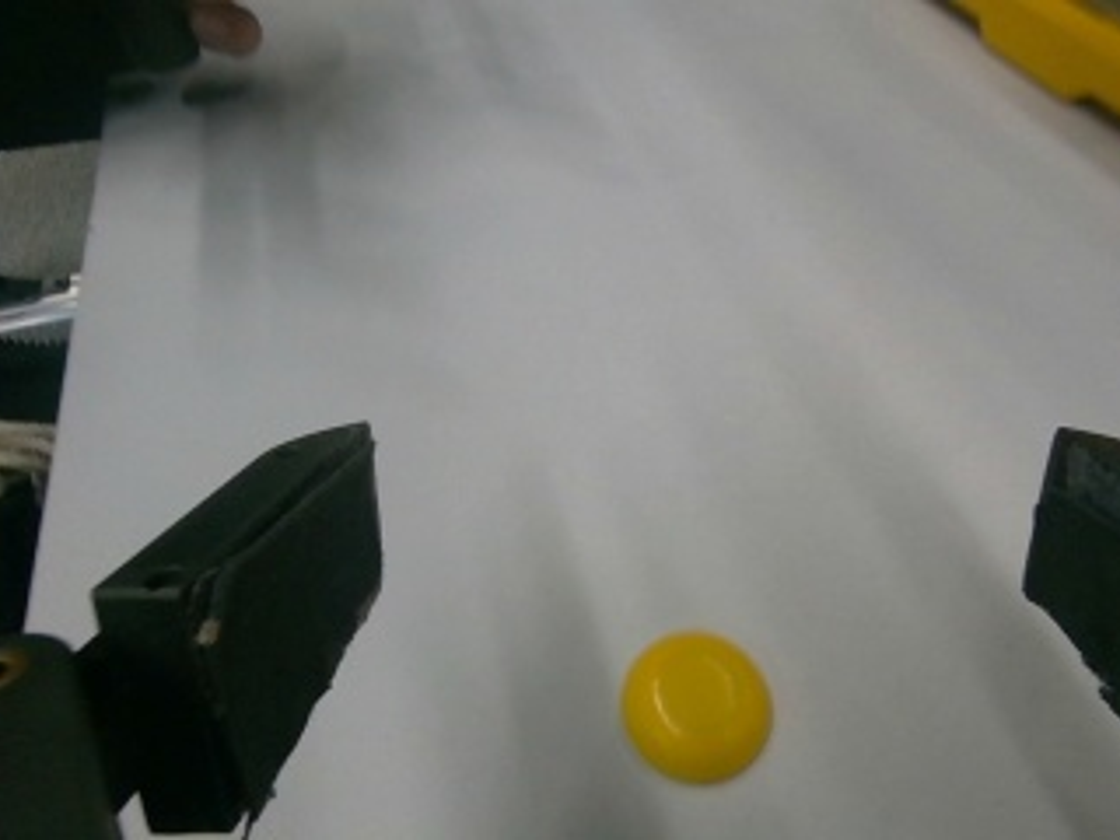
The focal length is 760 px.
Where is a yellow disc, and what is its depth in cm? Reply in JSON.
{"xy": [694, 705], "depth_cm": 14.7}
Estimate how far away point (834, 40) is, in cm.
32.6
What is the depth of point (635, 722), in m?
0.147
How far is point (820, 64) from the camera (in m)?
0.312
